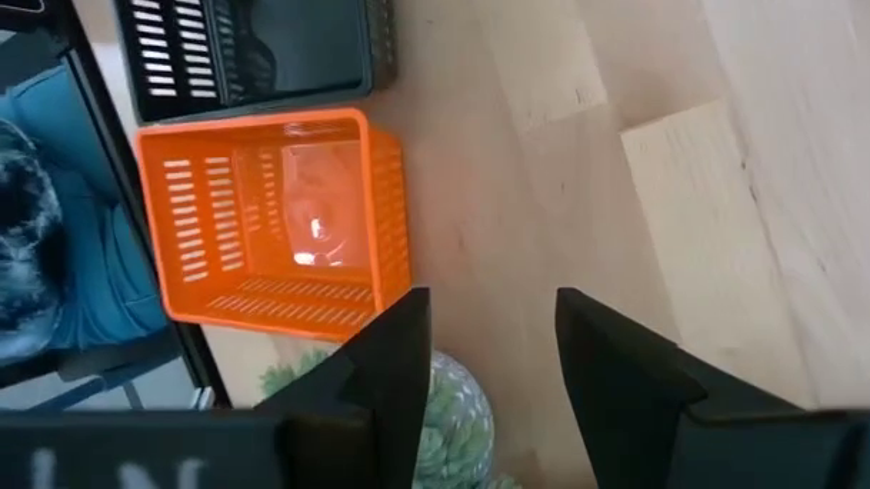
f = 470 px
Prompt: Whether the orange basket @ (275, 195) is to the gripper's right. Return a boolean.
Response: False

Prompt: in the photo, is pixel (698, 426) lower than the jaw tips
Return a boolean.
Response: True

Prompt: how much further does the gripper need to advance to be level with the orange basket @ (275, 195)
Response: 19.1 cm

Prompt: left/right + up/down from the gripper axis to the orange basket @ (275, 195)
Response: 12.7 cm to the left; 2.6 cm down

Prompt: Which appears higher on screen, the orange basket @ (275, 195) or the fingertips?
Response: The orange basket @ (275, 195)

